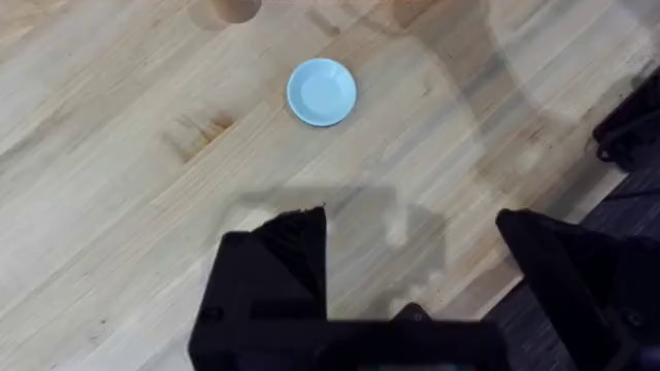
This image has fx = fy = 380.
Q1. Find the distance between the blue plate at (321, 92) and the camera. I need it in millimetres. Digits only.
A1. 435

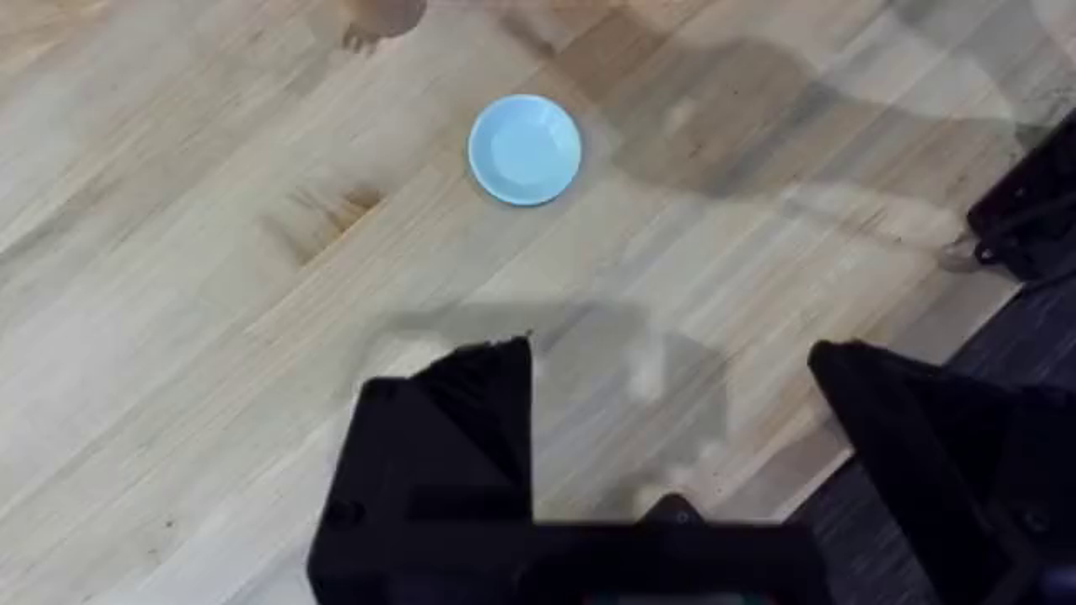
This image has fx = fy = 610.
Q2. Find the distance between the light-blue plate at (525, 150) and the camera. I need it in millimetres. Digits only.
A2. 435

